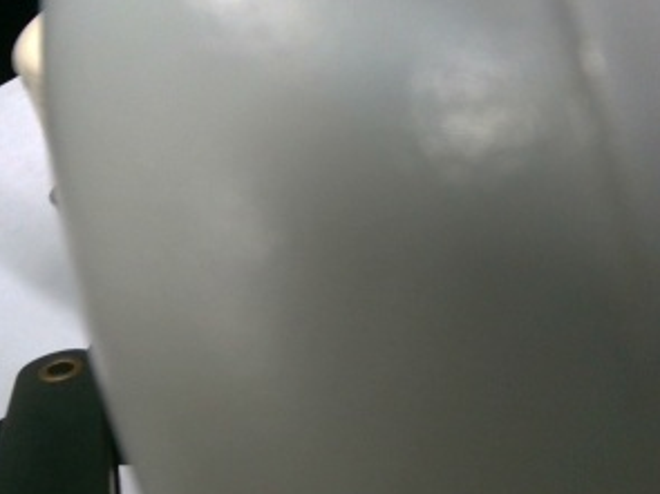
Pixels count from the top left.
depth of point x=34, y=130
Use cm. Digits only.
44.1
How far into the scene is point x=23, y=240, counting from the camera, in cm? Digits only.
35.9
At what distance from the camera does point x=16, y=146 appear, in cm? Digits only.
42.6
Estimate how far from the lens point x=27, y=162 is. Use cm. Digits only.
41.3
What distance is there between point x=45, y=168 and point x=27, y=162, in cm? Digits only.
2.1
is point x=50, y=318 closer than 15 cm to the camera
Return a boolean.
false
